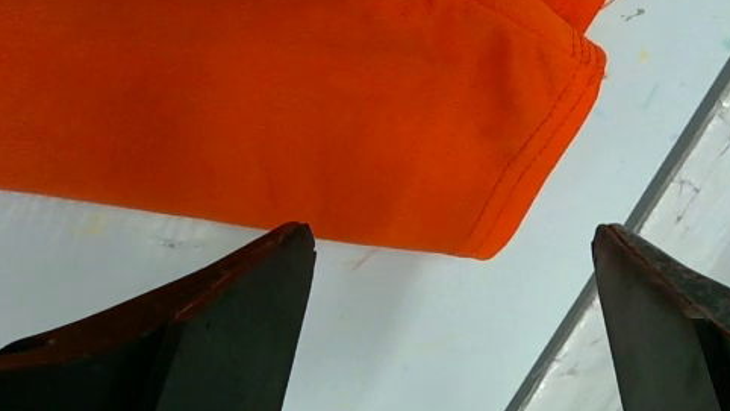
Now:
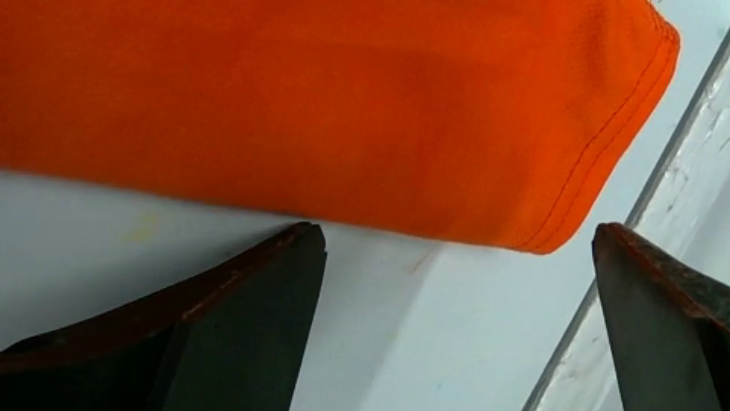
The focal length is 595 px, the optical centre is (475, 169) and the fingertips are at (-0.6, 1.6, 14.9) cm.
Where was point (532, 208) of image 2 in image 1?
[457, 219]
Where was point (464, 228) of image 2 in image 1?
[389, 235]
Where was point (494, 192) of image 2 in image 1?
[413, 205]
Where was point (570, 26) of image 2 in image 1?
[472, 59]
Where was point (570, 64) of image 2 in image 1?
[478, 92]
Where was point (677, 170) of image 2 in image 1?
[684, 182]
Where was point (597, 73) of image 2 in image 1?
[509, 99]
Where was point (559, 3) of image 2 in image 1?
[457, 40]
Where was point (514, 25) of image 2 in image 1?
[408, 63]
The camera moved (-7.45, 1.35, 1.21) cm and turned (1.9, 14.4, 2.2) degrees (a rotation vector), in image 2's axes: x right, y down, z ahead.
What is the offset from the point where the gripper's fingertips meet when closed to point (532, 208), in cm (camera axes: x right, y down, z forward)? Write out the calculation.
Match in image 1: (457, 219)
Lens distortion: small
Corrected for the turn = (457, 219) rotated by (-1.9, -14.4, -2.2) degrees = (305, 245)
Parallax in x = 305 - 532 = -227 px
Pixels from centre = 305 - 475 = -170 px
Depth = (focal length × move right - pixels from centre × move ahead) / parallax = (595 × (-7.45) - (-170) × 1.21) / (-227) = (-4432.75 - (-205.7)) / (-227) = -4227.05 / (-227) = 18.6 cm
Right of the camera = (x - centre x) × depth / focal length = (532 - 475) × 18.6 / 595 = 1.8 cm
Down from the camera = (y - centre y) × depth / focal length = (208 - 169) × 18.6 / 595 = 1.2 cm
From the fingertips = (right, down, depth) - fingertips = (1.8, 1.2, 18.6) - (-0.6, 1.6, 14.9) = (2.4, -0.4, 3.7) cm
Would the fingertips close on that exact spot? no
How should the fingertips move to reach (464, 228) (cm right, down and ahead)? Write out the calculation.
Match in image 1: (389, 235)
Lens distortion: small
Corrected for the turn = (389, 235) rotated by (-1.9, -14.4, -2.2) degrees = (230, 267)
Parallax in x = 230 - 464 = -234 px
Pixels from centre = 230 - 475 = -245 px
Depth = (focal length × move right - pixels from centre × move ahead) / parallax = (595 × (-7.45) - (-245) × 1.21) / (-234) = (-4432.75 - (-296.45)) / (-234) = -4136.3 / (-234) = 17.7 cm
Right of the camera = (x - centre x) × depth / focal length = (464 - 475) × 17.7 / 595 = -0.3 cm
Down from the camera = (y - centre y) × depth / focal length = (228 - 169) × 17.7 / 595 = 1.8 cm
From the fingertips = (right, down, depth) - fingertips = (-0.3, 1.8, 17.7) - (-0.6, 1.6, 14.9) = (0.3, 0.2, 2.8) cm
Would the fingertips close on that exact spot? no
